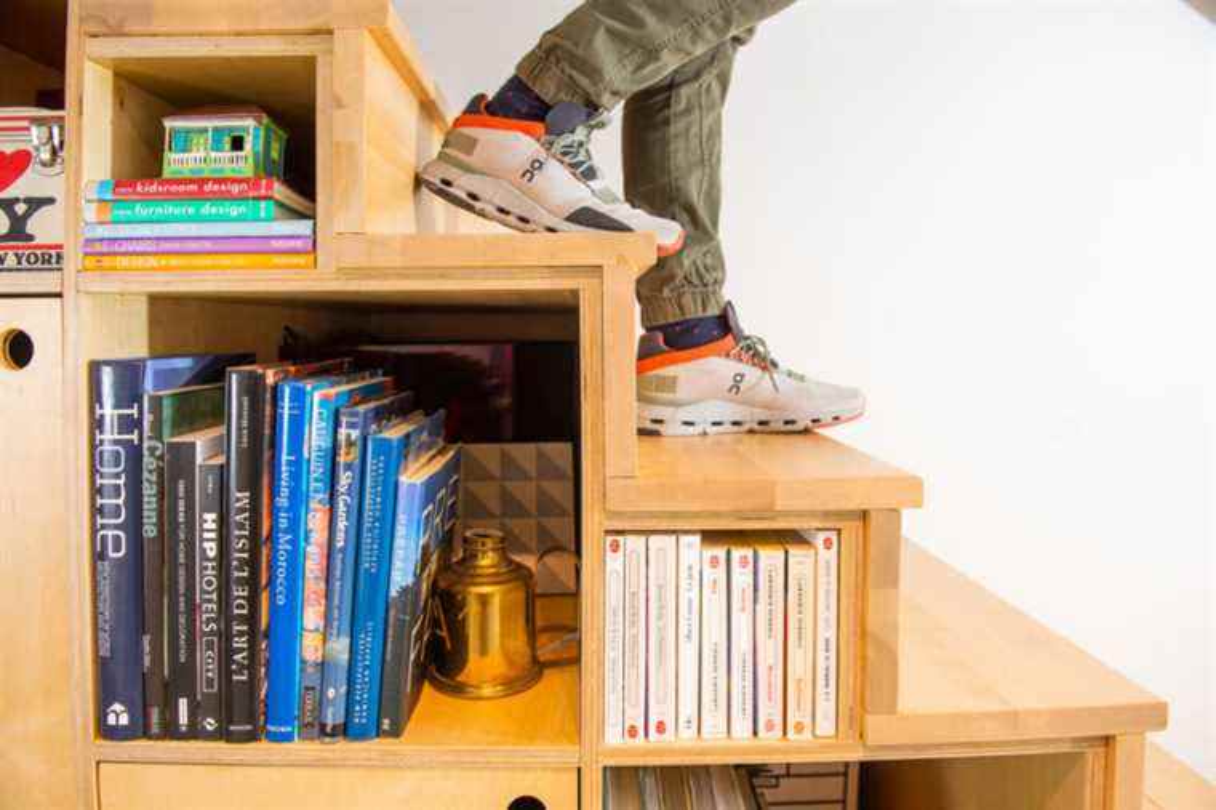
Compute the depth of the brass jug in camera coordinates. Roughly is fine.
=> The z-distance from the camera to the brass jug is 1.06 m.
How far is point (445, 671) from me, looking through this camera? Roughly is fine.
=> In camera coordinates, point (445, 671) has a depth of 1.08 m.
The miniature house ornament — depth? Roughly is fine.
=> The miniature house ornament sits 0.97 m from the camera.
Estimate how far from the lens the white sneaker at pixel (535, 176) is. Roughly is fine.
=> From the lens, the white sneaker at pixel (535, 176) is about 1.03 m away.
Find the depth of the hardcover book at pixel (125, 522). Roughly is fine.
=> The distance between the camera and the hardcover book at pixel (125, 522) comes out to 0.95 m.
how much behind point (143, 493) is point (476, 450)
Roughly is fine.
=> From the viewpoint, point (476, 450) is farther than point (143, 493) by approximately 0.48 m.
